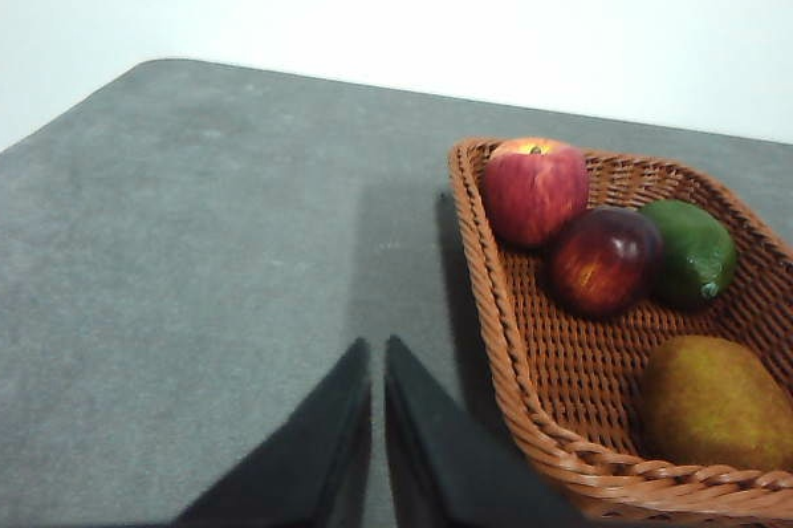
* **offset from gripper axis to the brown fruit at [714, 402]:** 14 centimetres right, then 9 centimetres down
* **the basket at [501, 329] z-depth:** 26 centimetres
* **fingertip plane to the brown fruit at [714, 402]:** 10 centimetres
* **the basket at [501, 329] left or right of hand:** right
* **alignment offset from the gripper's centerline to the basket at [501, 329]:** 5 centimetres right, then 7 centimetres down
